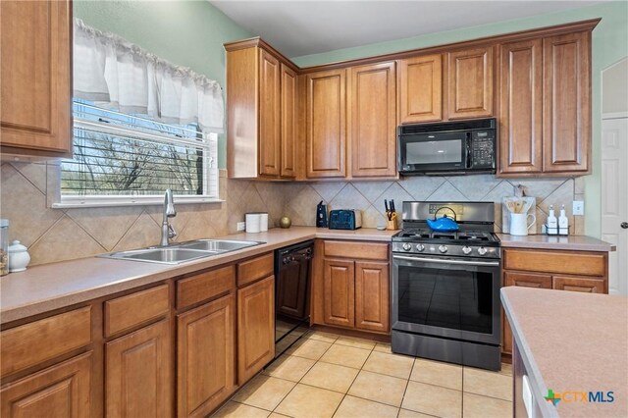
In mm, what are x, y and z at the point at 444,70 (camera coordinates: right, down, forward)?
(1099, -1173, 2865)

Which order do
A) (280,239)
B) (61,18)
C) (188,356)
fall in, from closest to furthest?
(61,18) < (188,356) < (280,239)

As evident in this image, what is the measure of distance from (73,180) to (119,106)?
1.56 ft

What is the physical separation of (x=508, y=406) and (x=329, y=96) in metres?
2.78

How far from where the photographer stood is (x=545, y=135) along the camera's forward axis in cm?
262

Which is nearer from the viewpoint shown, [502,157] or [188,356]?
[188,356]

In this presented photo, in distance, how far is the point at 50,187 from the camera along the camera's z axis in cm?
165

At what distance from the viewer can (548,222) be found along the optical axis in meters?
2.80

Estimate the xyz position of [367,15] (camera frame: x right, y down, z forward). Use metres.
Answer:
(0.45, -1.64, 2.87)

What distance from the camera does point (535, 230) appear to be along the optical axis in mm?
2877

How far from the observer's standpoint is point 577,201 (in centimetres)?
277

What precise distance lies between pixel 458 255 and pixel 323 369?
1.28m

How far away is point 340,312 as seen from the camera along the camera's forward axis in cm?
295

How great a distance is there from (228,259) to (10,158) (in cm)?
105

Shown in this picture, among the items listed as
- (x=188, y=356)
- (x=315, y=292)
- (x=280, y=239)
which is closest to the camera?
(x=188, y=356)

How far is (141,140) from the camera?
2203 millimetres

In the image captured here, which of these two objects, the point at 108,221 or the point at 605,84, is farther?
the point at 605,84

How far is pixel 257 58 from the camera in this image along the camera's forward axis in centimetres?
274

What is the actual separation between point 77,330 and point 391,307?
2.18 meters

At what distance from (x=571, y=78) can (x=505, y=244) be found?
135cm

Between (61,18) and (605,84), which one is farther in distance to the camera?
(605,84)

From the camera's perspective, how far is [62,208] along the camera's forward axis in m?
1.69

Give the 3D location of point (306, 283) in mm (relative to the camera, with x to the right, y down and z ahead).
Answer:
(-62, 629, 2877)
